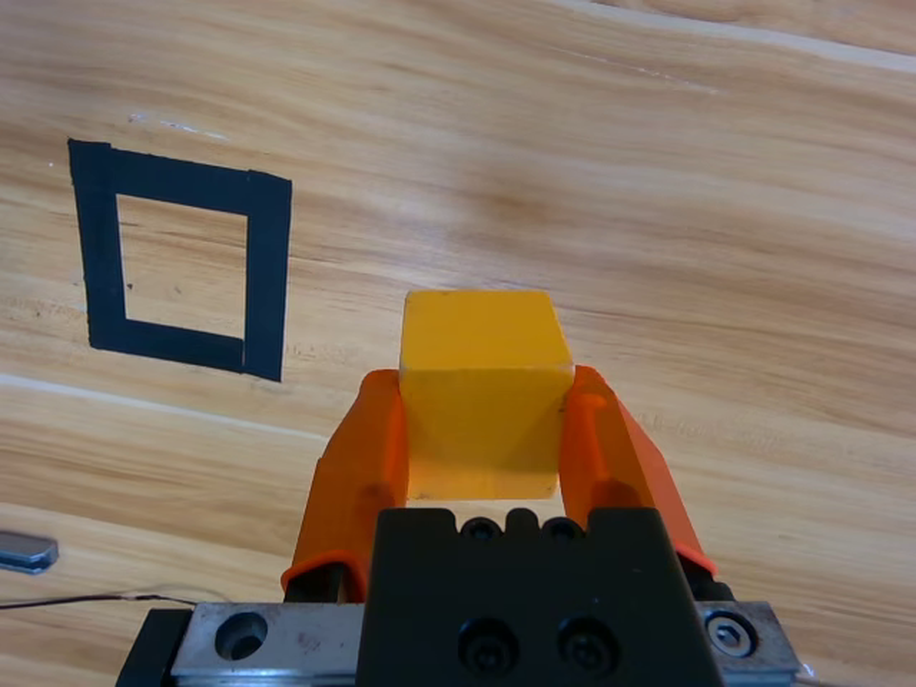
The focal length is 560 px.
[request] Would the yellow cube make it through a 0.07 m-wide passage?
(A) No
(B) Yes
[reply] (B) Yes
[request] The length of the yellow cube is what?
(A) 0.03 m
(B) 0.06 m
[reply] (B) 0.06 m
[request] i need the depth for the yellow cube
(A) 0.09 m
(B) 0.13 m
[reply] (B) 0.13 m
